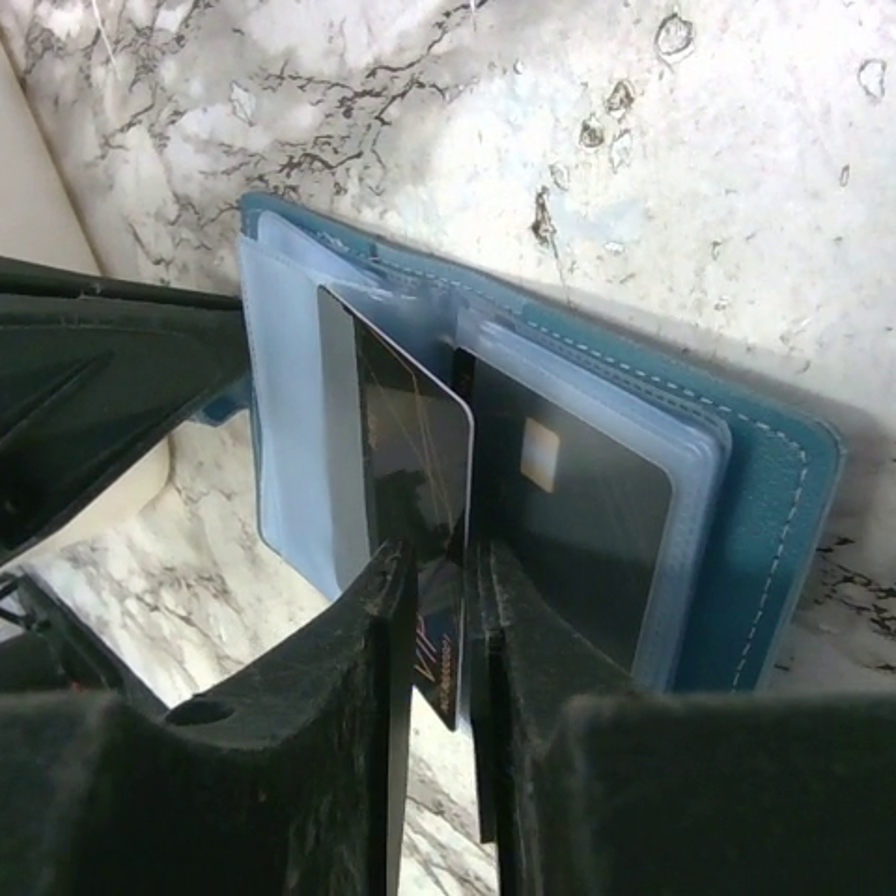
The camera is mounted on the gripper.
From the tips of the fingers, how far is it to the flat teal-blue two-panel card holder at 779,504?

From the fingertips, the distance to the flat teal-blue two-panel card holder at 779,504 comes to 62 mm.

